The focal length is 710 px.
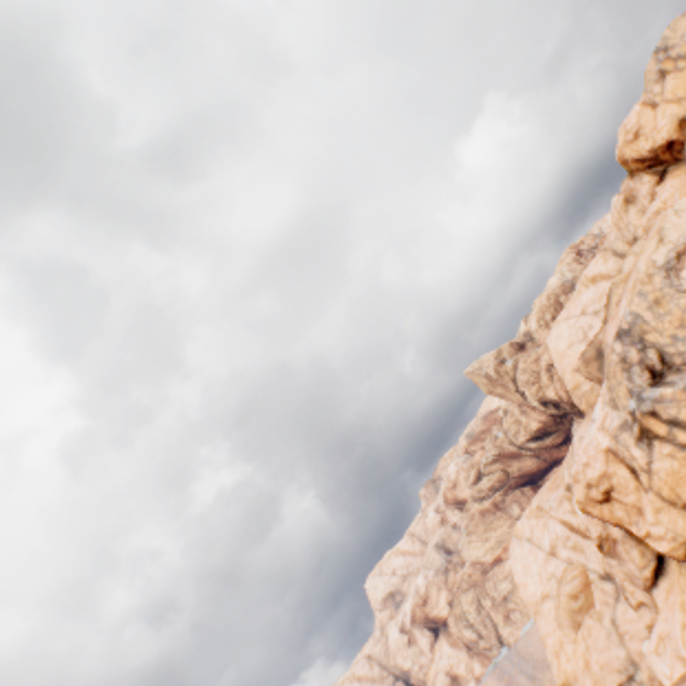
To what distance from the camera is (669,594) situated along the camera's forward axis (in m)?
41.2

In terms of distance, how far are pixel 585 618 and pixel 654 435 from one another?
30.3 meters

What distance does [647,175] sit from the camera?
55.5 m

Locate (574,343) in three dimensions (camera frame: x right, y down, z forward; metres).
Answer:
(22.65, -0.01, 64.62)

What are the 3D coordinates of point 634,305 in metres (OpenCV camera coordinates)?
(16.16, -2.03, 36.66)

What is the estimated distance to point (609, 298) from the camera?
175ft

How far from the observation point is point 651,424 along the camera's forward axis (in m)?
35.9

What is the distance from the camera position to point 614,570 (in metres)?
47.5

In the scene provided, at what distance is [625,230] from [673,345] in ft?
85.4

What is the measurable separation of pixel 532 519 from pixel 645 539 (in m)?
25.5

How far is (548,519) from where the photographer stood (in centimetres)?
6207

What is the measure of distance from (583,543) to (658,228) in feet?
100

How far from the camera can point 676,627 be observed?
1568 inches

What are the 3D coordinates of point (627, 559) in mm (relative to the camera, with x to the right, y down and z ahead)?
(18822, 13872, 43769)

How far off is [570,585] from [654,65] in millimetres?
44273

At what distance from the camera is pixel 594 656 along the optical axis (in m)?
58.5

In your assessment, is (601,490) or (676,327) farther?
(601,490)

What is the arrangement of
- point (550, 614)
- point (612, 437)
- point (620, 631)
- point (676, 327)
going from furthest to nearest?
point (550, 614) > point (620, 631) > point (612, 437) > point (676, 327)

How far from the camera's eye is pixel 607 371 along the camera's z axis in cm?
4057

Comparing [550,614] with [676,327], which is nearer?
[676,327]

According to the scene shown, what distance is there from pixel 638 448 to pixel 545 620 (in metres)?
32.2

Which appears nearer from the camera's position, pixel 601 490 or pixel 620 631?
pixel 601 490

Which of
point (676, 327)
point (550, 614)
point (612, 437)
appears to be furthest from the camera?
point (550, 614)
